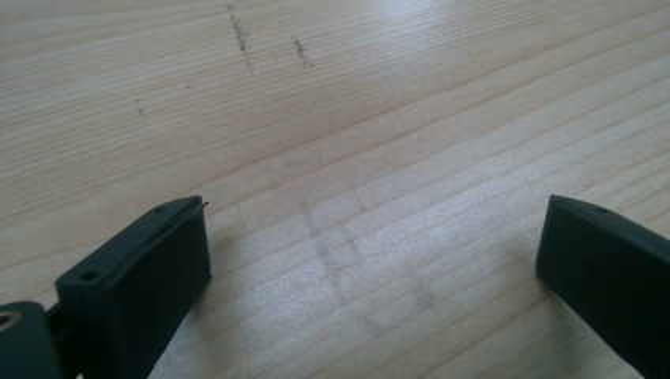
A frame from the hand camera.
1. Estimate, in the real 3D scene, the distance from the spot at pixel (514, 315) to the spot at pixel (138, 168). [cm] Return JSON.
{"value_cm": 12.3}
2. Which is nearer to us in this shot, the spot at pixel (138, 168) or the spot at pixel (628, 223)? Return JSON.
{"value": "spot at pixel (628, 223)"}
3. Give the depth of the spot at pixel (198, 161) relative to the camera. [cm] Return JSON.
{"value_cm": 11.4}
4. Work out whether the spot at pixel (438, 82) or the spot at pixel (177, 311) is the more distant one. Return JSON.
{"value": "spot at pixel (438, 82)"}
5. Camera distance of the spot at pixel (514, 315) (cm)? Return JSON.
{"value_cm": 9.2}
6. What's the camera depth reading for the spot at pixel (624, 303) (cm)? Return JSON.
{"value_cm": 6.4}
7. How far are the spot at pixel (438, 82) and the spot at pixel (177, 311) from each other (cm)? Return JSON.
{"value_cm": 11.3}
